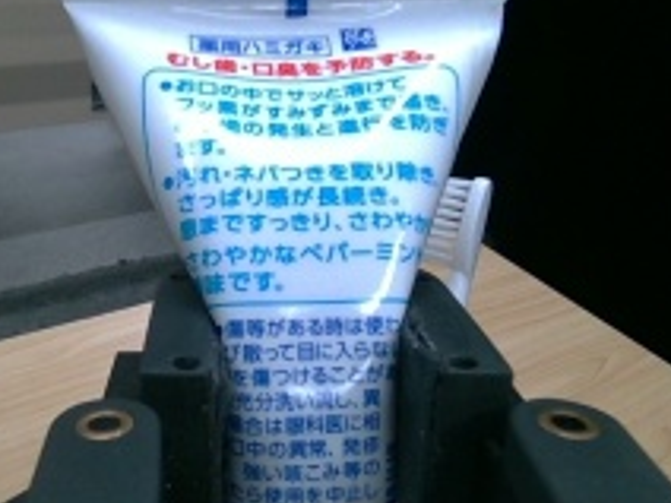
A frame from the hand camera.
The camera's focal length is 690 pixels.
the toothpaste tube located at (295,264) vs the spot at pixel (87,105) nearer camera: toothpaste tube located at (295,264)
the spot at pixel (356,378) camera distance (mm): 88
the spot at pixel (362,495) distance from lens (mm): 87
closest between the spot at pixel (210,365) and the spot at pixel (615,403): spot at pixel (210,365)
measured depth of the spot at pixel (4,1) (mm): 1106
